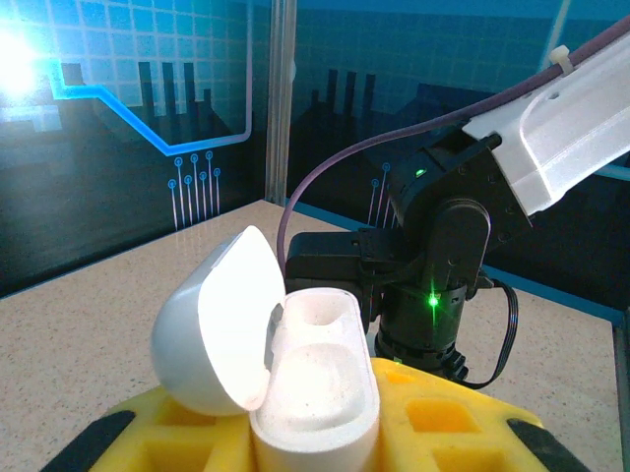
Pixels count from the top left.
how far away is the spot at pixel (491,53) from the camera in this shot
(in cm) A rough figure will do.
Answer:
61 cm
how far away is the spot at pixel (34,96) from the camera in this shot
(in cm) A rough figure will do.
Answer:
50 cm
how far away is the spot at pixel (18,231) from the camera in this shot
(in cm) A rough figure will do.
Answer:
53 cm
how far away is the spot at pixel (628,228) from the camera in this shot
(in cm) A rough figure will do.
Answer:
58 cm
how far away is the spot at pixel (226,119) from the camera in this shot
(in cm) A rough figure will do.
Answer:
78 cm
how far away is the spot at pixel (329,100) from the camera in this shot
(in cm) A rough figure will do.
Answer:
80 cm
